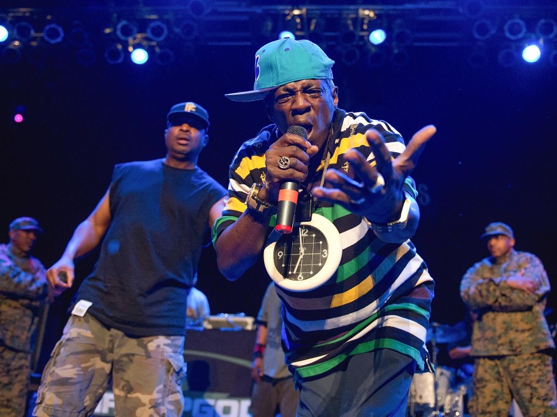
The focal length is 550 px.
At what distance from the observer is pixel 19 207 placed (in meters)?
9.02

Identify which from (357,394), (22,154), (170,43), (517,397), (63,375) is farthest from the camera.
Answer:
(22,154)

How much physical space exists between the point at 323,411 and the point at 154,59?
6.30 metres

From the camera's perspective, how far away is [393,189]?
160cm

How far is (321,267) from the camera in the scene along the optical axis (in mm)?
1890

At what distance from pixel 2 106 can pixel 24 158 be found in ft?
2.90

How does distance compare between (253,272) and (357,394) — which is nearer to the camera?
(357,394)

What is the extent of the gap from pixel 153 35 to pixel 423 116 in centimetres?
393

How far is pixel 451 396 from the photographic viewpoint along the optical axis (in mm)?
6878

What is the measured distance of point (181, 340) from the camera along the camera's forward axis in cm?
335

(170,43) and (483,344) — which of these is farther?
(170,43)

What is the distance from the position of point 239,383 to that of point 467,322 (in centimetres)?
296

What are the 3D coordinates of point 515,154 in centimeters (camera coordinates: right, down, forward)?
(354, -81, 824)

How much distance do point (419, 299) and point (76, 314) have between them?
205 centimetres

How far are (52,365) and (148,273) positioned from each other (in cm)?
72

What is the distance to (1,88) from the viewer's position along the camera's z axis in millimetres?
8201

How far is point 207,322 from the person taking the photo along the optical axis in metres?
6.10

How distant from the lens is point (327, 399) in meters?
2.07

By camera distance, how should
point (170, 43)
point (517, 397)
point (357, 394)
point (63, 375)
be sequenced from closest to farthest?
point (357, 394) < point (63, 375) < point (517, 397) < point (170, 43)

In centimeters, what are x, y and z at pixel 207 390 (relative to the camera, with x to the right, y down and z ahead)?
(-74, 188, 567)

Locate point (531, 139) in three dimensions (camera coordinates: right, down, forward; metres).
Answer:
(3.71, -1.01, 8.11)

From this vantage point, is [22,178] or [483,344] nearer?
[483,344]

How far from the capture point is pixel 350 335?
2.08 metres
